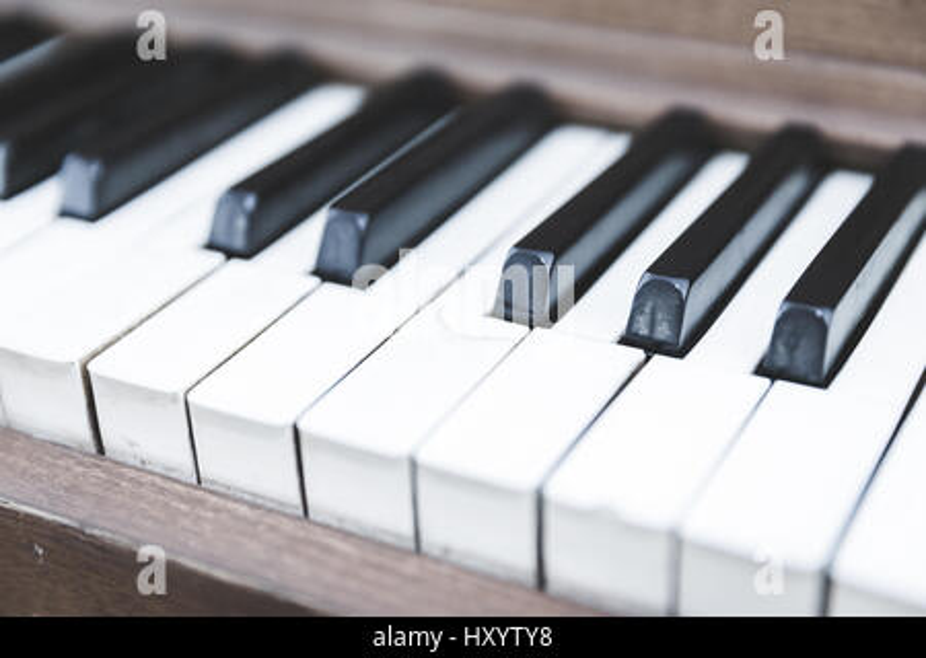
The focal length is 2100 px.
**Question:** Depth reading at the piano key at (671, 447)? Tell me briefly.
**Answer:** About 40.3 cm from the camera.

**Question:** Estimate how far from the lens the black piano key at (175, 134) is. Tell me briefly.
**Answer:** About 53.2 cm from the camera.

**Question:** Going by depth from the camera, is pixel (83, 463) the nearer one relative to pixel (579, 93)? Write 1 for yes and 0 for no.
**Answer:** 1

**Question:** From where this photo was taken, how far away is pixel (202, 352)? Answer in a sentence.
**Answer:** That's 44.0 cm.

